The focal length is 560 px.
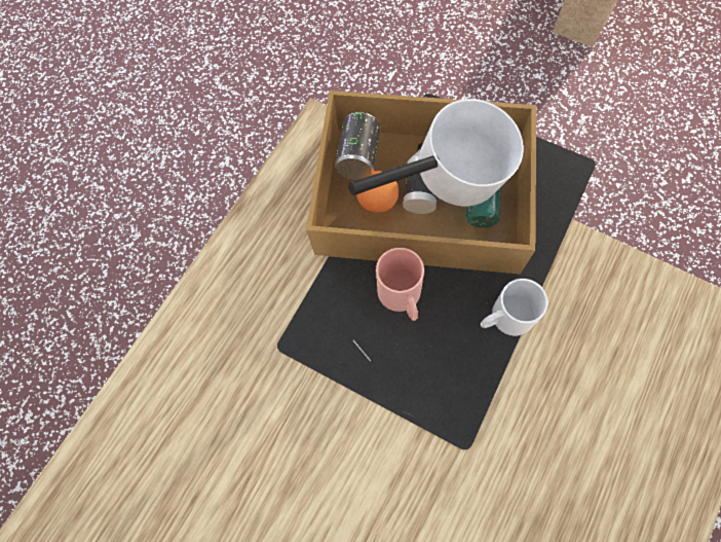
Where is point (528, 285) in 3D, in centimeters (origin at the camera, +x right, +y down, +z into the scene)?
(29.7, 2.5, 98.7)

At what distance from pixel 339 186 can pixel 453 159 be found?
0.241 meters

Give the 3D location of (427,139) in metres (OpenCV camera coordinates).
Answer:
(0.119, -0.232, 0.982)

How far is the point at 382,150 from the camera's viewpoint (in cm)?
117.6

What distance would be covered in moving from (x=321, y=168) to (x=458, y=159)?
261 mm

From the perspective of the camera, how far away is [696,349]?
1006 millimetres

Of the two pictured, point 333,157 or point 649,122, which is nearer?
point 333,157

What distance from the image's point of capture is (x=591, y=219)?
1.785m

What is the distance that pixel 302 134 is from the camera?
1.205 metres

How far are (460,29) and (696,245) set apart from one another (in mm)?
1118

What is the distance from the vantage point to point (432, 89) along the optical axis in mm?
1987

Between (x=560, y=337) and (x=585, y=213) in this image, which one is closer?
(x=560, y=337)

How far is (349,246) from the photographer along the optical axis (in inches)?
40.96

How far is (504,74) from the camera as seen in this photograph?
199.5cm

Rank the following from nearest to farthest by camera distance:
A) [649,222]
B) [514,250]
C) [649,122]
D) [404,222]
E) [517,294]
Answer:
1. [514,250]
2. [517,294]
3. [404,222]
4. [649,222]
5. [649,122]

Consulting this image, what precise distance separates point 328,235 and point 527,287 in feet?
1.208

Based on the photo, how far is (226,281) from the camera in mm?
1097
